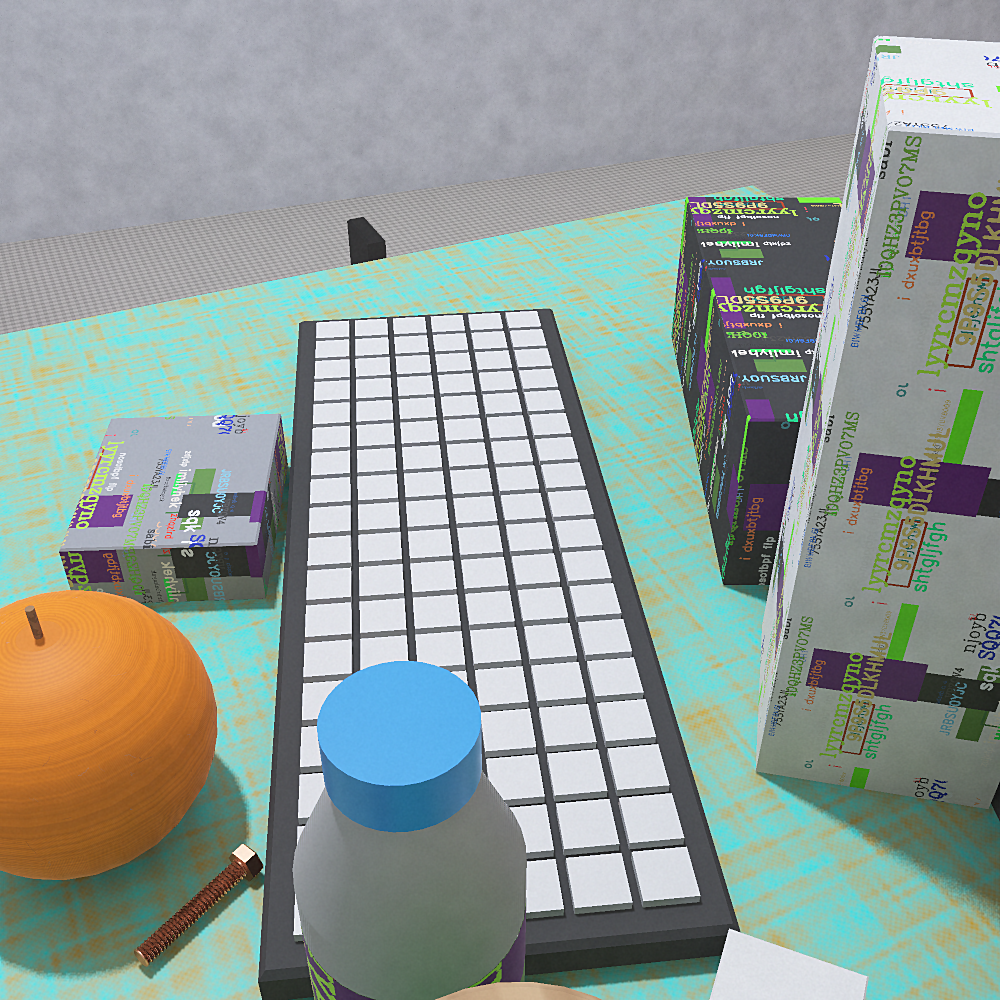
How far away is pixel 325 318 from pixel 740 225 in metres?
0.223

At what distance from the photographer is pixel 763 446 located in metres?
0.403

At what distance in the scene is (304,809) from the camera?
33.9 cm

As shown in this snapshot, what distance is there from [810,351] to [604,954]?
0.234m

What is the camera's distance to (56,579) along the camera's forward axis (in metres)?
0.446

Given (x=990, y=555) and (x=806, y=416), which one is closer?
(x=990, y=555)

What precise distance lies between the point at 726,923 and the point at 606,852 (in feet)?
0.126

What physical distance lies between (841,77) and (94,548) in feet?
9.614

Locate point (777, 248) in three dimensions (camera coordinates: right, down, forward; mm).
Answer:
(122, -110, 504)

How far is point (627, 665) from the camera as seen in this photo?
15.19 inches

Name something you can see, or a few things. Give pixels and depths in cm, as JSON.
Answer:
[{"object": "box", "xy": [180, 509], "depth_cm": 43.6}]

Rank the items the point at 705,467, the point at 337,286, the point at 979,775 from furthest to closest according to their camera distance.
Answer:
the point at 337,286, the point at 705,467, the point at 979,775

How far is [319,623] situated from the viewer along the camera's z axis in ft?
1.319

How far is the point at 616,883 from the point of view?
1.048 feet

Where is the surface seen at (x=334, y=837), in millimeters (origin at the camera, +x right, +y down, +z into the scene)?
(-31, 63, 216)

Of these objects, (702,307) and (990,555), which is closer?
(990,555)

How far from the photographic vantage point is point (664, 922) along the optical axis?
313 mm

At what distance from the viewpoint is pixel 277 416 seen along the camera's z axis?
0.487 m
